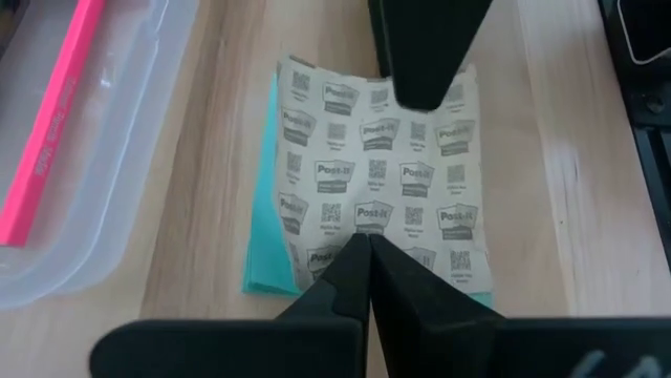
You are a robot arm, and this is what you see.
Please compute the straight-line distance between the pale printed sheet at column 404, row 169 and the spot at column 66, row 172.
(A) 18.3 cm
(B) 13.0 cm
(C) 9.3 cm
C
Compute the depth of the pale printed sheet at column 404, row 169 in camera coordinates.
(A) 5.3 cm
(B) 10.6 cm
B
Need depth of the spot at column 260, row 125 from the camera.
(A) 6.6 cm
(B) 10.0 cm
B
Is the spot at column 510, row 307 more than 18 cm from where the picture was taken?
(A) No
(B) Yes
A
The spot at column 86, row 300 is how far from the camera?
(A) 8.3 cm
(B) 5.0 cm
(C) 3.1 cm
A
